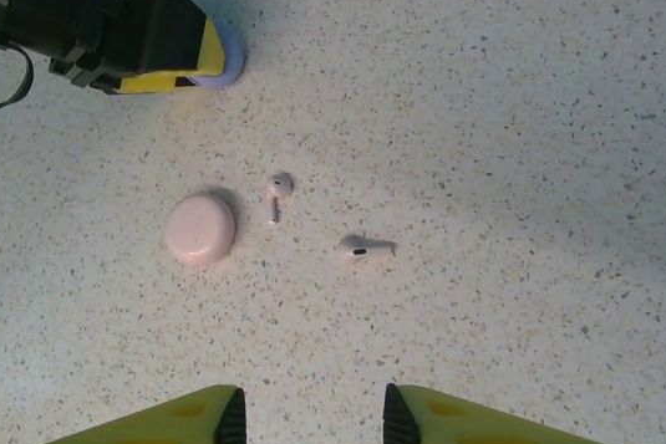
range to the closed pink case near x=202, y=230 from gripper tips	0.239 meters.
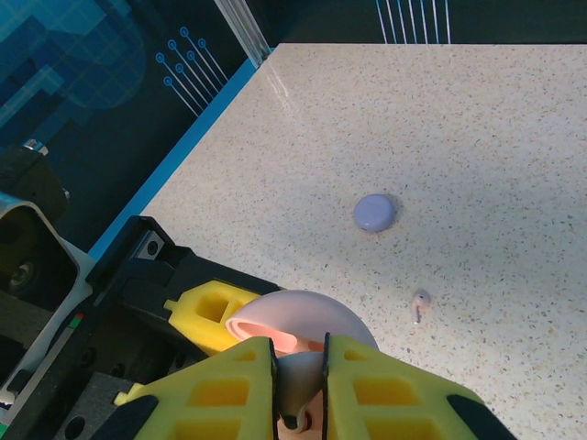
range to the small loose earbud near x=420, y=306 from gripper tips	0.305 meters.
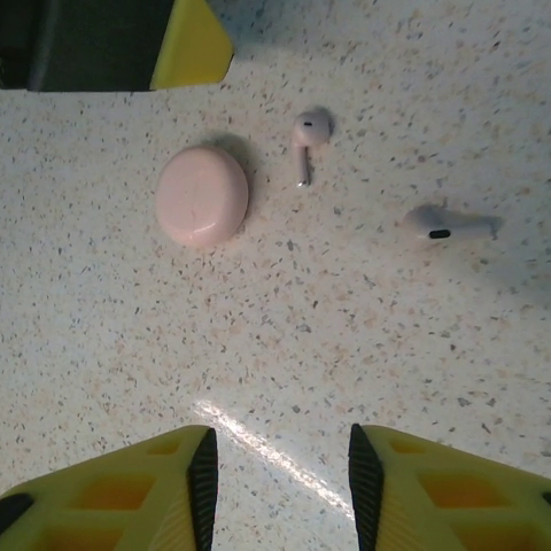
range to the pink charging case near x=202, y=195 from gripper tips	0.139 meters.
